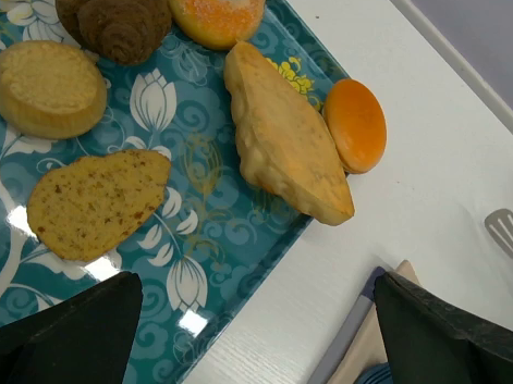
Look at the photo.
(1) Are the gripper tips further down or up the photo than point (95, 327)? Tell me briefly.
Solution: The gripper tips are further up in the photo.
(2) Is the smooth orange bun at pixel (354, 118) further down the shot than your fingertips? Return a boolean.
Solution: False.
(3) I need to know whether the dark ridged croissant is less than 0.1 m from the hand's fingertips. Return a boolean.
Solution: False
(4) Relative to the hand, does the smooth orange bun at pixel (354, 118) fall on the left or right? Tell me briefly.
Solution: The smooth orange bun at pixel (354, 118)? right.
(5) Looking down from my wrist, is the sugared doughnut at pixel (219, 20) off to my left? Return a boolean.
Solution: True
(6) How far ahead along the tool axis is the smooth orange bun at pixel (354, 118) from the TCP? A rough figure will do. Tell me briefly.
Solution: Close to 0.21 m.
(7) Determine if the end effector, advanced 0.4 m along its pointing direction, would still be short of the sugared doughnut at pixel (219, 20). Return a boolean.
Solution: False
